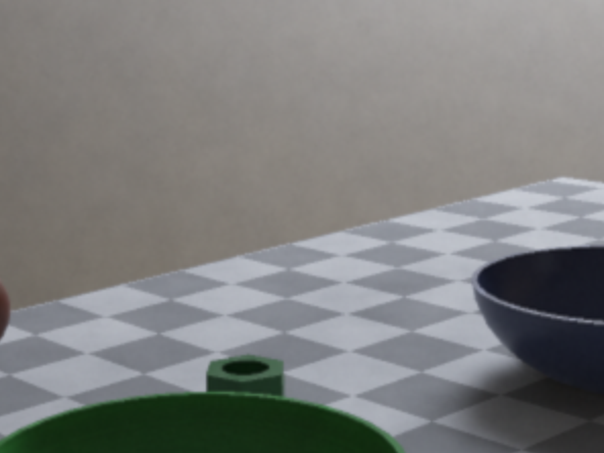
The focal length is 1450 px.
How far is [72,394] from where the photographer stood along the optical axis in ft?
2.524

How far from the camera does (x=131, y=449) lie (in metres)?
0.624

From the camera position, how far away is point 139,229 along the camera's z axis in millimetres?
2950

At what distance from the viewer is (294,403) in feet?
2.044

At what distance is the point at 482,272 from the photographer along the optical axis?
808 mm

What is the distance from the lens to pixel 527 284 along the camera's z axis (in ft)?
2.760

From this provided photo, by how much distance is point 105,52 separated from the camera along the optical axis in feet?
9.447
